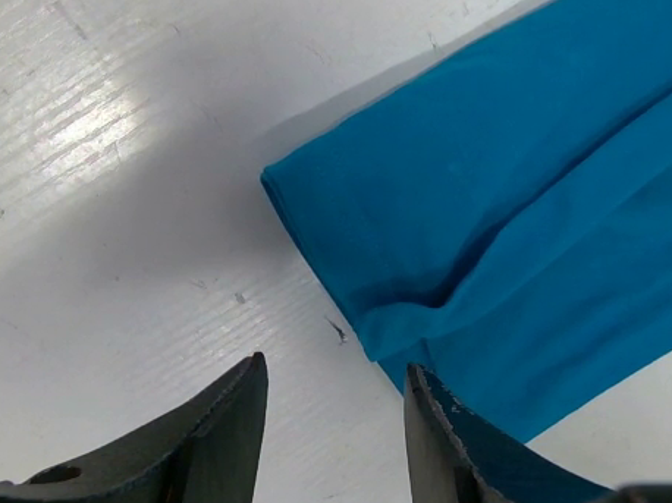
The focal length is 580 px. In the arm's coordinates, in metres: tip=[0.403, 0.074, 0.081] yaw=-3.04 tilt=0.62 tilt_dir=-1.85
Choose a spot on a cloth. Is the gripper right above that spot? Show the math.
Cloth: at (602, 178)
Where the gripper would land: (295, 296)
Gap right in the picture: about 0.114 m
Gap up in the picture: about 0.044 m
Picture right, in the arm's axes = (cos(yaw), sin(yaw)) = (cos(-3.04), sin(-3.04)) = (-0.995, -0.101)
Picture up, in the arm's axes = (-sin(yaw), cos(yaw)) = (0.101, -0.995)
Move = gap right * picture right + gap up * picture up = 0.114 * (-0.995, -0.101) + 0.044 * (0.101, -0.995) = (-0.109, -0.055) m
New position = tip + move = (0.403, 0.074) + (-0.109, -0.055) = (0.294, 0.019) m
Distance to move = sqrt((-0.109)^2 + (-0.055)^2) = 0.122 m
Lined up (within 0.02 m)? 0.122 >= 0.02, so no
